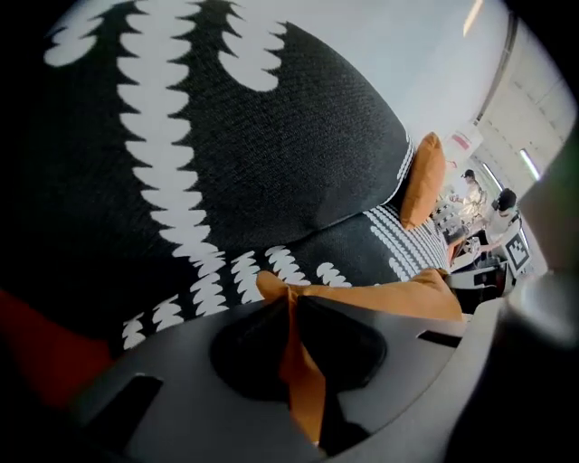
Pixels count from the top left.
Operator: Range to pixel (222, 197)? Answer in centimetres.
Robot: 13.6 centimetres
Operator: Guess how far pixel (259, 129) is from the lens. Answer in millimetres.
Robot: 113 millimetres
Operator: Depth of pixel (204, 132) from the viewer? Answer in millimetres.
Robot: 88 millimetres
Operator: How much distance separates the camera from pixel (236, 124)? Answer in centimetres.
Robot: 10.0 centimetres
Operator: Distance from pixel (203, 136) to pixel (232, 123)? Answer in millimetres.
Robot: 28 millimetres
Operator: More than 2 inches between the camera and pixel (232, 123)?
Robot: yes
